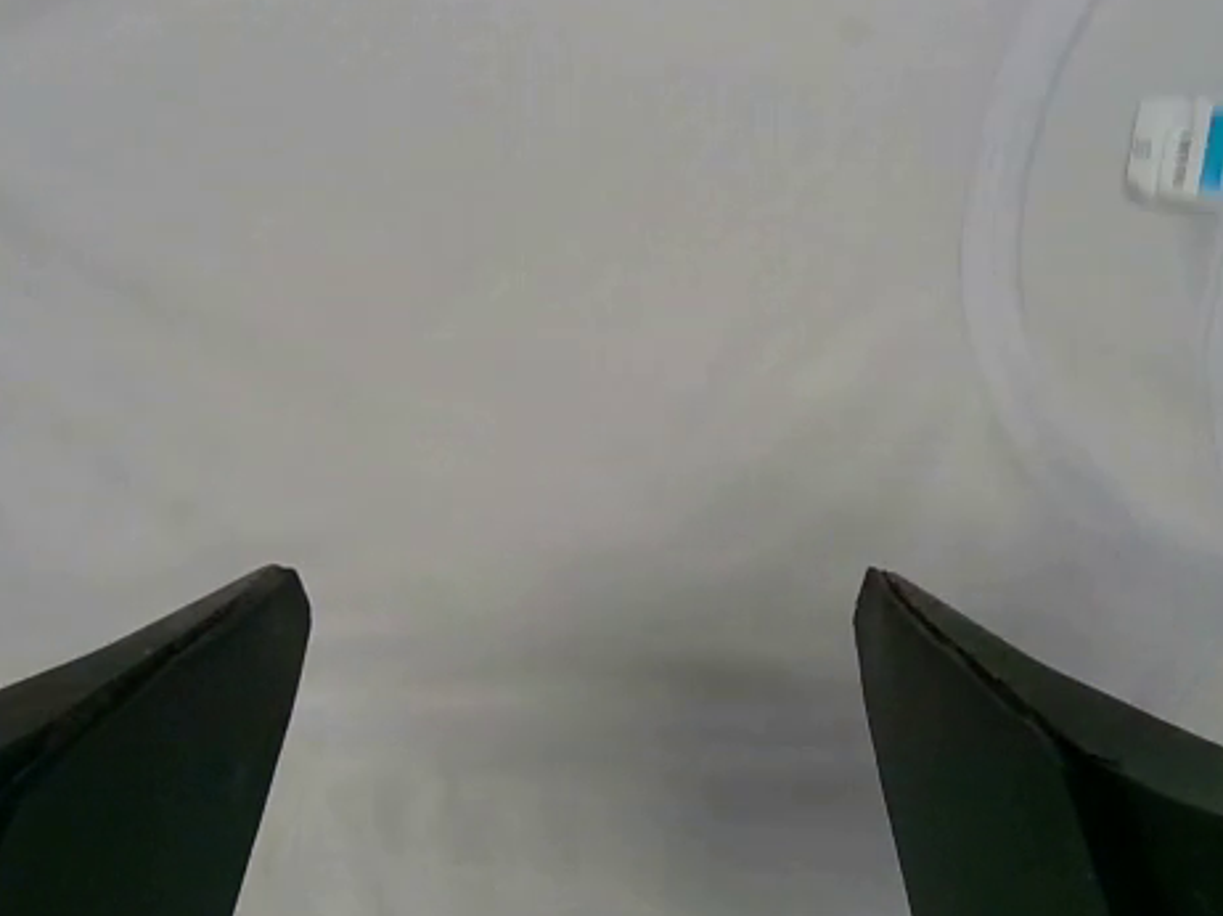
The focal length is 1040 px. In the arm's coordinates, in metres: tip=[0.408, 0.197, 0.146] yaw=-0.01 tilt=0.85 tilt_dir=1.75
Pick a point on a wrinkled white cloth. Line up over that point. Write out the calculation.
Wrinkled white cloth: pixel (438, 221)
Where the gripper would land: (704, 518)
Offset right in the picture ≈ -0.075 m
Offset up in the picture ≈ 0.081 m
Picture right, in the arm's axes = (cos(yaw), sin(yaw)) = (cos(-0.01), sin(-0.01)) = (1.000, -0.010)
Picture up, in the arm's axes = (-sin(yaw), cos(yaw)) = (0.010, 1.000)
Move = offset right · picture right + offset up · picture up = -0.075 · (1.000, -0.010) + 0.081 · (0.010, 1.000) = (-0.074, 0.082) m
Goal = tip + move = (0.408, 0.197) + (-0.074, 0.082) = (0.334, 0.279) m
Length of the move = √((-0.074)² + 0.082²) = 0.110 m
Lined up to begin with (within 0.02 m)? 0.110 ≥ 0.02, so no
